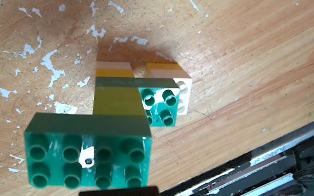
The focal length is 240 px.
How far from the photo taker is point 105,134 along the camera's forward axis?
0.116 m

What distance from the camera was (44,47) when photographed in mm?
198

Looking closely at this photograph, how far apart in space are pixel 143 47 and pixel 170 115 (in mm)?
68

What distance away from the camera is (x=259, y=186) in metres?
0.334

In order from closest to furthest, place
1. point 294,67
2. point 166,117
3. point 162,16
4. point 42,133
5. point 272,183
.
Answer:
point 42,133 < point 166,117 < point 162,16 < point 294,67 < point 272,183

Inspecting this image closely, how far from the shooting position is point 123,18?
205 millimetres

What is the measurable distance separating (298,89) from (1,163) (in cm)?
32.6

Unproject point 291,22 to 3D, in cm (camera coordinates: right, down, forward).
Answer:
(12.5, -6.8, 24.7)

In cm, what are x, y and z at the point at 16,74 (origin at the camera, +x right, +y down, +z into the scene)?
(-13.0, -2.0, 20.1)

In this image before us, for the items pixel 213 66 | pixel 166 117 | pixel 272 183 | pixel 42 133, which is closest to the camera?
pixel 42 133

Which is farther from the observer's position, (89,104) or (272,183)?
(272,183)

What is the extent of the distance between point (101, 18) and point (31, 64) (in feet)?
0.247

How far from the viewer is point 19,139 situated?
22.7 centimetres

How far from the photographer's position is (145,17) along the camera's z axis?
21.0 cm

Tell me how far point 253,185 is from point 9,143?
29.9 centimetres

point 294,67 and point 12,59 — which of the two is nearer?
point 12,59

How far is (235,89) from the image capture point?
0.863ft

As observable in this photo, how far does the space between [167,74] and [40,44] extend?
115mm

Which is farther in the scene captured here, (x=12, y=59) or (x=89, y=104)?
(x=89, y=104)

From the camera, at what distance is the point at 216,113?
27.0 centimetres

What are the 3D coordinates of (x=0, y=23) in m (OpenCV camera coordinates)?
(-0.134, -0.060, 0.181)

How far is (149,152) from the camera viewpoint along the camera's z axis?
0.123m

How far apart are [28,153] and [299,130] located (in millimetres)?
301
